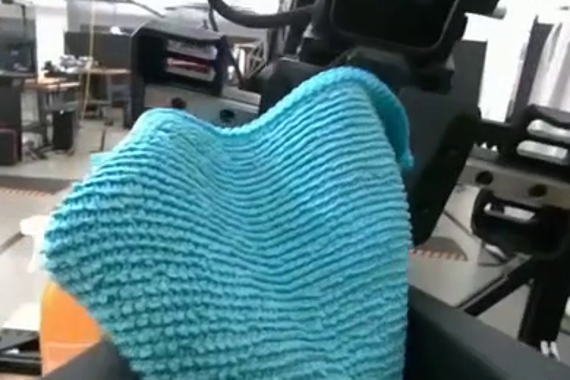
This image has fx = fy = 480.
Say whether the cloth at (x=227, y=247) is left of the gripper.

yep

